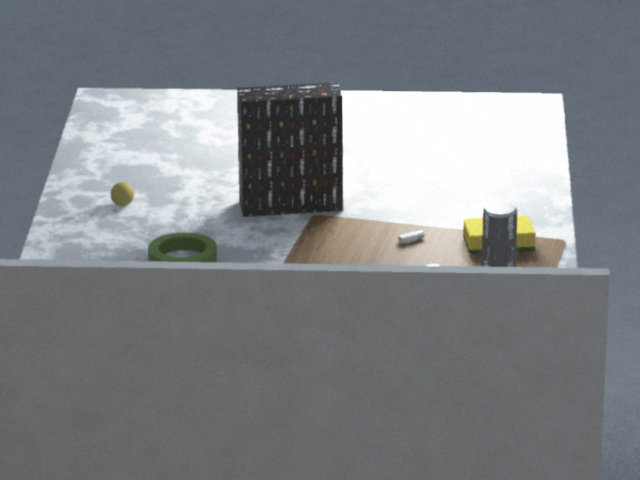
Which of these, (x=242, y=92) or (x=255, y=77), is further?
(x=255, y=77)

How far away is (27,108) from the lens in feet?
23.04

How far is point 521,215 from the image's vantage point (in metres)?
4.31

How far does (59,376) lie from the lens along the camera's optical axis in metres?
3.68

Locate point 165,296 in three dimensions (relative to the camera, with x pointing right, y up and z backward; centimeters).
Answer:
(-20.9, -7.6, -362.3)

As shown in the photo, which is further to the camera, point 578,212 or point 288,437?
point 578,212

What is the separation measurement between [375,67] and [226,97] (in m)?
2.44

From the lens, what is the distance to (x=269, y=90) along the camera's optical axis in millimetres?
4347

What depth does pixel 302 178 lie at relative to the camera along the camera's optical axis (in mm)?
4377

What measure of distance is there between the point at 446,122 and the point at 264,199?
501 millimetres

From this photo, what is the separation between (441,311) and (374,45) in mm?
3854

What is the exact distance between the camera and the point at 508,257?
4108 millimetres

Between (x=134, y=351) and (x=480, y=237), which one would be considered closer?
(x=134, y=351)

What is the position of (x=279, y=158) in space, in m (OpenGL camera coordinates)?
(-0.066, 0.132, -4.356)

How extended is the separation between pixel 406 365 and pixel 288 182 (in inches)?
31.13

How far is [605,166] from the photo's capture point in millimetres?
6660

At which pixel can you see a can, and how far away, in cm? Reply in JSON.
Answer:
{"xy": [499, 235], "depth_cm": 408.8}

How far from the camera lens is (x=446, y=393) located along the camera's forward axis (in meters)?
3.67
